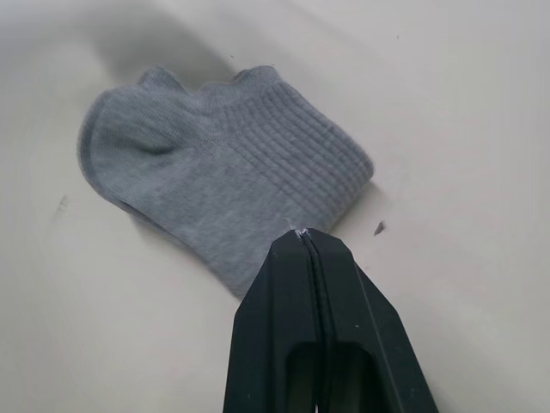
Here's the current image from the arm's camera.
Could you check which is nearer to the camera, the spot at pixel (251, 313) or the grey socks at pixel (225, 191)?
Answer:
spot at pixel (251, 313)
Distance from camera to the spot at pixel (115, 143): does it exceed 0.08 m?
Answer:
Yes
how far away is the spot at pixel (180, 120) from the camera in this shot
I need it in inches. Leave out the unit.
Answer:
6
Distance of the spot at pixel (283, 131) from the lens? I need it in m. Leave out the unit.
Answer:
0.15
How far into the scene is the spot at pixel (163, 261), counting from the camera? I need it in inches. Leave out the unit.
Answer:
6
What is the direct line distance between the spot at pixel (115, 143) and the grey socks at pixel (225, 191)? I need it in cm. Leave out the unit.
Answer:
6
